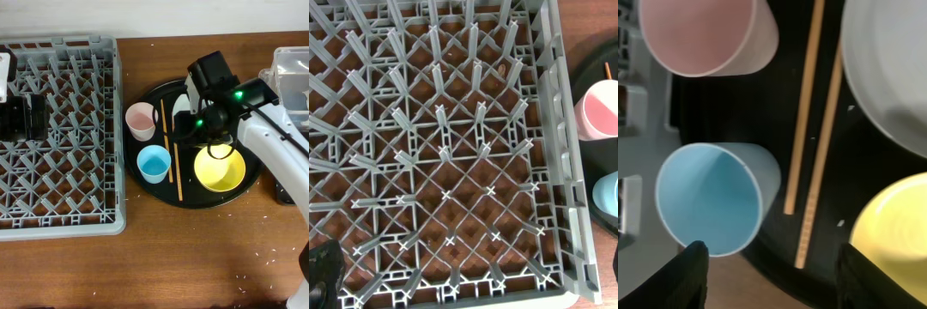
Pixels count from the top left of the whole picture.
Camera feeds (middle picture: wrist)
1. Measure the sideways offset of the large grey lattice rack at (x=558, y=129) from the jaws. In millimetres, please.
right by 104 mm
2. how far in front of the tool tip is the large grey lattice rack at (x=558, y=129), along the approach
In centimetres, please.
28.2 cm
